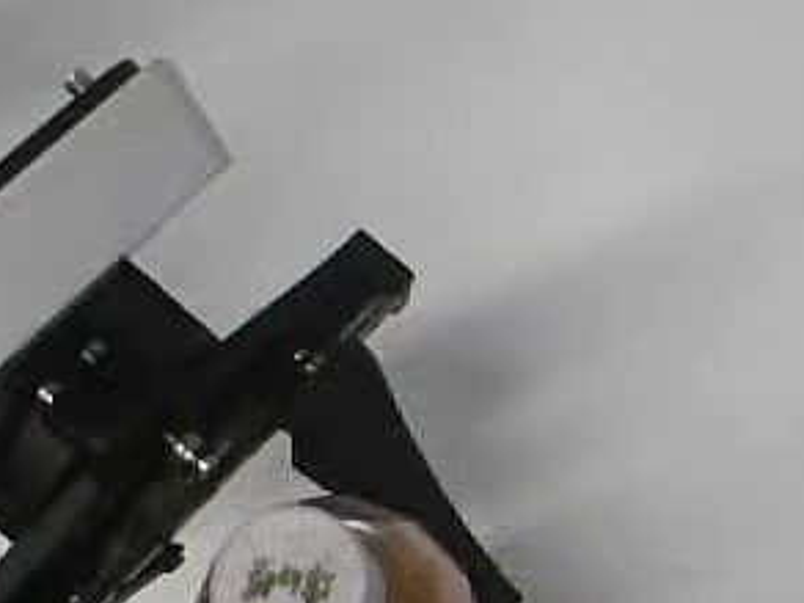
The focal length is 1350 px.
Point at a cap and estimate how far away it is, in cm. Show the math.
Pixel: (295, 582)
Opposite edges: (213, 572), (384, 600)
Size in pixels = sqrt((384 - 213)**2 + (600 - 572)**2) = 173 px
True size ~ 3.1 cm
Depth = focal length * true size / size in pixels = 1350 * 3.1 / 173 = 24.2 cm
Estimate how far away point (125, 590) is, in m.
0.322
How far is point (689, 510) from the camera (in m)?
0.461
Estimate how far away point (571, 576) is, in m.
0.458
